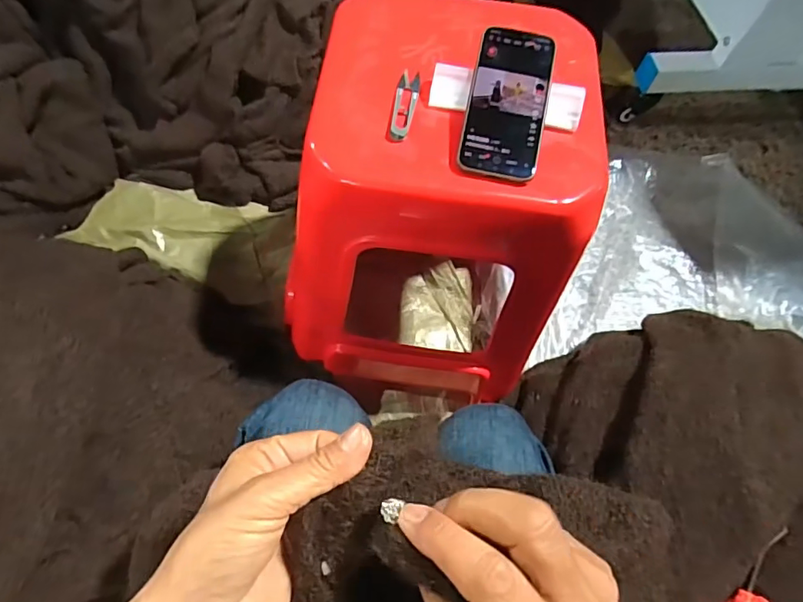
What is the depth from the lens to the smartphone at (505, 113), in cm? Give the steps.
Edge pixels: (521, 30), (493, 177)
True span across the view ≈ 14.6 cm
Span in pixels = √((521 − 493)² + (177 − 30)²) = 150 px
Focal length ≈ 520 px
Depth = focal length × true span / span in pixels = 520 × 14.6 / 150 = 50.6 cm
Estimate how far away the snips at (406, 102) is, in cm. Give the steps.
Edge pixels: (406, 72), (392, 141)
True span across the view ≈ 7.2 cm
Span in pixels = √((406 − 392)² + (141 − 72)²) = 70 px
Depth = focal length × true span / span in pixels = 520 × 7.2 / 70 = 53.5 cm
